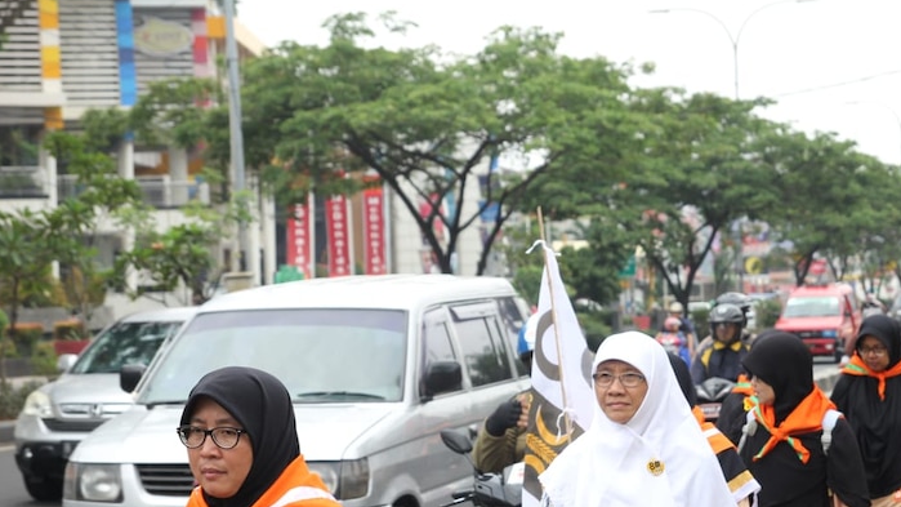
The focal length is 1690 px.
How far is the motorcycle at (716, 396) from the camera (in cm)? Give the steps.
Endpoints: (714, 377), (714, 421)
Actual size ≈ 26.5 cm
Size in the image = 421 - 377 = 44 px
Depth = focal length · actual size / size in the image = 1690 · 26.5 / 44 = 1017.8 cm
